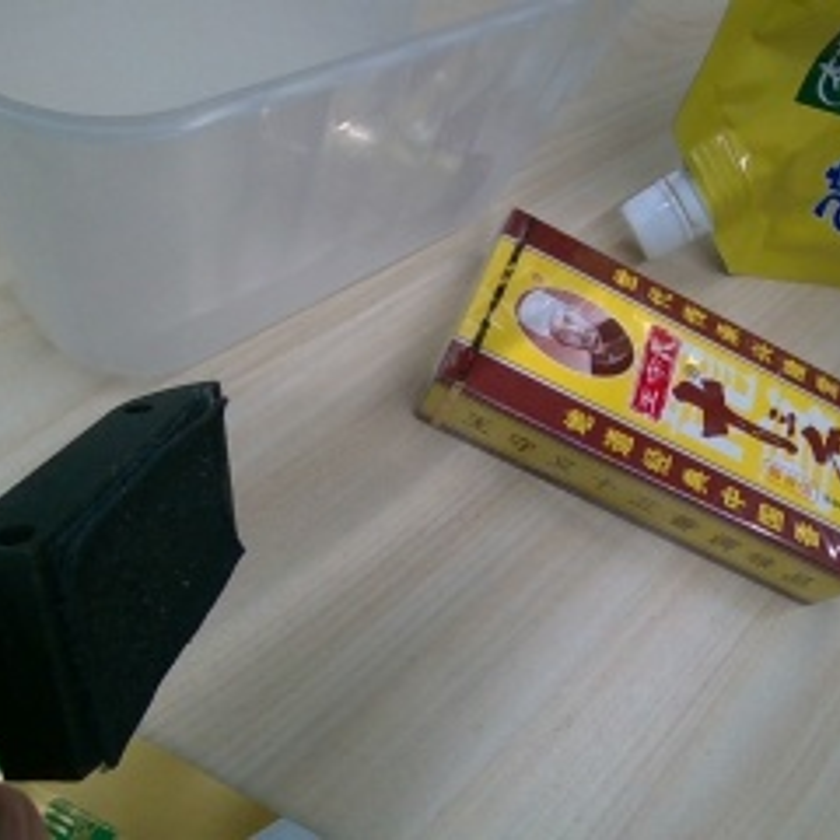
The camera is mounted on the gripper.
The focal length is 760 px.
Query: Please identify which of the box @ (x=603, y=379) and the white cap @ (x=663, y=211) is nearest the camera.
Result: The box.
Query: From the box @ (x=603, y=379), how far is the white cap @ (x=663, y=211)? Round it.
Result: About 3 inches.
